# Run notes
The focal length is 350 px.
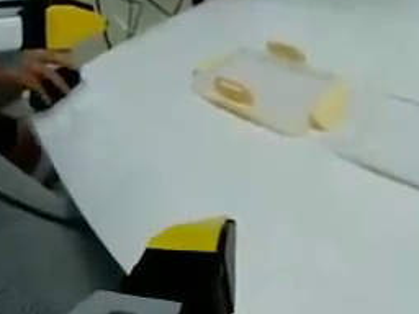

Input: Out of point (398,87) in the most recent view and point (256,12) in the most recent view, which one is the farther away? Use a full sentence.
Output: For point (398,87) in the most recent view versus point (256,12) in the most recent view, the deeper object is point (256,12) in the most recent view.
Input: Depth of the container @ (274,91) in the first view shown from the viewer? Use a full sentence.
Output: The camera is separated from the container @ (274,91) in the first view shown by 39.0 centimeters.
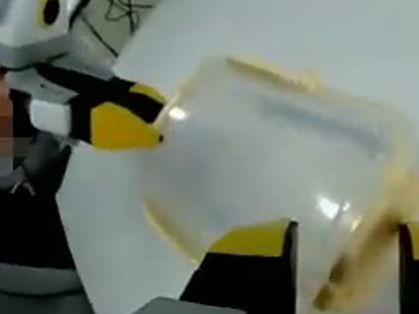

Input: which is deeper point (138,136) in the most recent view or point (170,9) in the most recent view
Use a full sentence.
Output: Of point (138,136) in the most recent view and point (170,9) in the most recent view, the camera is farther from point (170,9) in the most recent view.
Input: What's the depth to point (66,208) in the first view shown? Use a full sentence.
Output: From where the picture was taken, point (66,208) in the first view shown is about 33.0 centimeters away.
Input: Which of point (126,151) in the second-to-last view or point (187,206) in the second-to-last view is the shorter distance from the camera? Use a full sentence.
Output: Of point (126,151) in the second-to-last view and point (187,206) in the second-to-last view, the camera is closer to point (187,206) in the second-to-last view.
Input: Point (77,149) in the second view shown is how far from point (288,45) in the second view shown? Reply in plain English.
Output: Straight-line distance, point (288,45) in the second view shown to point (77,149) in the second view shown: 45.8 centimeters.
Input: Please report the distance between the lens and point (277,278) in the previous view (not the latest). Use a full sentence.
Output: Seen from the camera, point (277,278) in the previous view (not the latest) lies at a depth of 23.6 centimeters.
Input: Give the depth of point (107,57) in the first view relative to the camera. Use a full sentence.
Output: Point (107,57) in the first view has a depth from the camera of 57.5 centimeters.
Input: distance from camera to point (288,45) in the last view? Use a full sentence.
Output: The distance between the lens and point (288,45) in the last view is 30.2 centimeters.
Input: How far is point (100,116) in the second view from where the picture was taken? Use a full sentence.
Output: The camera is separated from point (100,116) in the second view by 22.1 centimeters.
